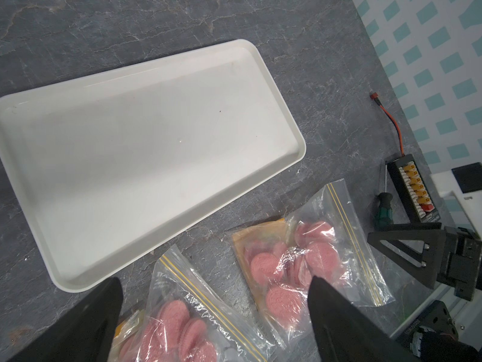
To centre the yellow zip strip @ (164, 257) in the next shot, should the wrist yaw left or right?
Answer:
left
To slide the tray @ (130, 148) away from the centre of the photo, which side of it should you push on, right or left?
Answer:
right
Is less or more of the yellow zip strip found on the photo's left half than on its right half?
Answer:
more
